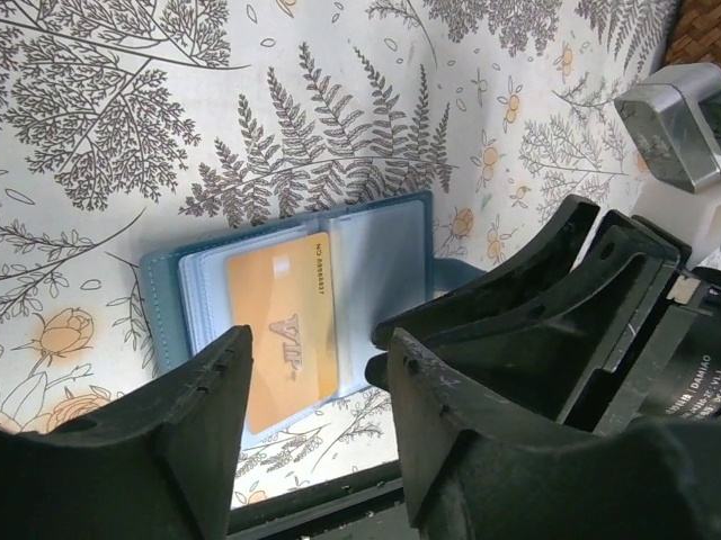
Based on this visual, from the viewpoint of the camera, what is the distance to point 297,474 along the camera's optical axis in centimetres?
26.1

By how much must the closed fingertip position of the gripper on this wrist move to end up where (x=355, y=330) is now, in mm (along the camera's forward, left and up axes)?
(101, -10, -11)

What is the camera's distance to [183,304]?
186 mm

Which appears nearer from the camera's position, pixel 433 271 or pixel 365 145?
pixel 365 145

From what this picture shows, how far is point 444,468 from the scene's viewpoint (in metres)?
0.080

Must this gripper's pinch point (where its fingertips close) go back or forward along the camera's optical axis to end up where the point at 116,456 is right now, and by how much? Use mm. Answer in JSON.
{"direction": "back", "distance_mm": 98}

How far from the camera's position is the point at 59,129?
15.7 cm

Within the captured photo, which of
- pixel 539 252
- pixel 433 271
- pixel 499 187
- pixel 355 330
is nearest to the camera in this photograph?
pixel 539 252

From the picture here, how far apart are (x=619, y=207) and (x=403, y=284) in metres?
0.256

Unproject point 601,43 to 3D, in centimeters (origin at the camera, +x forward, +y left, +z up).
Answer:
(34.8, -16.6, 15.8)

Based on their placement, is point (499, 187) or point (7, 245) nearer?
point (7, 245)

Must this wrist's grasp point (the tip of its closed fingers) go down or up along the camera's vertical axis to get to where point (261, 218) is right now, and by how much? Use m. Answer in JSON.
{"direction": "up", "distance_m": 0.043}

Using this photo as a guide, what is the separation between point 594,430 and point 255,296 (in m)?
0.146

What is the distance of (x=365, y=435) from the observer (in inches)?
11.33

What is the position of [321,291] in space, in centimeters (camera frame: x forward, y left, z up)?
(22.9, 1.9, -1.0)

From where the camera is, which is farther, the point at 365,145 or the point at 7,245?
the point at 365,145

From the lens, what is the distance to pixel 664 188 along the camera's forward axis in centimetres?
20.1

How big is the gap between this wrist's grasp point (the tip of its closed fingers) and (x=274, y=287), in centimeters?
6.8

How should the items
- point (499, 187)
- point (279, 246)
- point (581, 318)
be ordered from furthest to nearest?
1. point (499, 187)
2. point (279, 246)
3. point (581, 318)

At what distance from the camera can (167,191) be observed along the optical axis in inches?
7.25

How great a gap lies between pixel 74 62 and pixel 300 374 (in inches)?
6.15

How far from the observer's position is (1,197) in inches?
5.93

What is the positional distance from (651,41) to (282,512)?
16.94 inches

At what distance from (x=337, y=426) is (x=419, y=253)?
107 mm

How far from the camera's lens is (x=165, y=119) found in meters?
0.178

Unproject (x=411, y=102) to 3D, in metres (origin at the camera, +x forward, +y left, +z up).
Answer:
(0.253, -0.026, 0.086)

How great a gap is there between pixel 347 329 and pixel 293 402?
0.147ft
